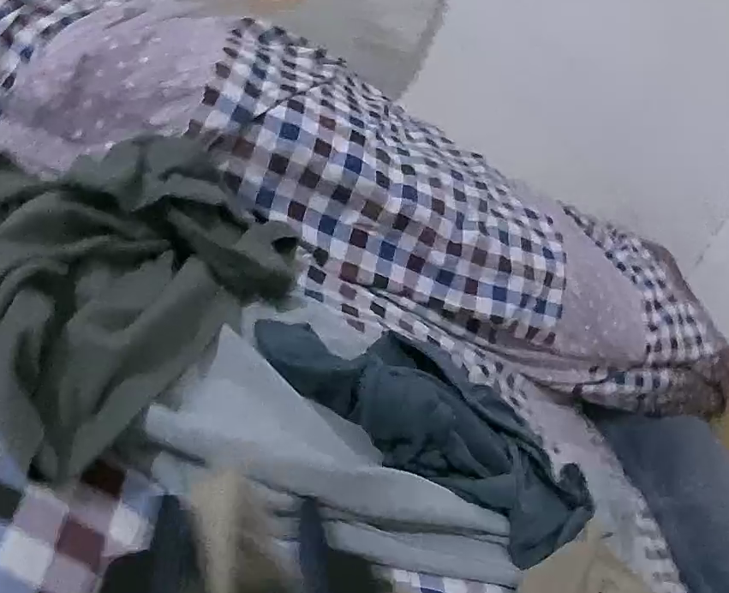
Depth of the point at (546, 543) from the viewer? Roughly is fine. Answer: 44 cm.
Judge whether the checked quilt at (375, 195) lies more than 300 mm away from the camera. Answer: Yes.
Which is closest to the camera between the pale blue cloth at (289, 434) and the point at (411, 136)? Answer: The pale blue cloth at (289, 434).
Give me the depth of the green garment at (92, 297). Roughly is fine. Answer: 30 cm.
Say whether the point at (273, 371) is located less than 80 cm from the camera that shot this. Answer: Yes.
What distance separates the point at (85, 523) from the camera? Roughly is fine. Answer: 22 cm.
